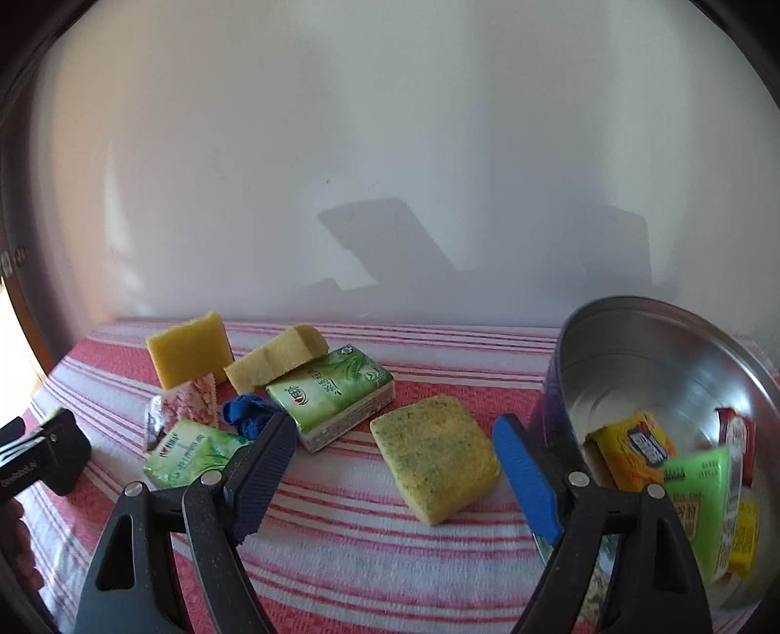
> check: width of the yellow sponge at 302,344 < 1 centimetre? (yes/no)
no
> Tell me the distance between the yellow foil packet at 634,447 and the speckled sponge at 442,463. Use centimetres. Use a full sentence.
Taking depth into account, the yellow foil packet at 634,447 and the speckled sponge at 442,463 are 12.6 centimetres apart.
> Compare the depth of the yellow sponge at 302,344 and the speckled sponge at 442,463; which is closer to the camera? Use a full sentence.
Looking at the yellow sponge at 302,344 and the speckled sponge at 442,463, what sits nearer the lens is the speckled sponge.
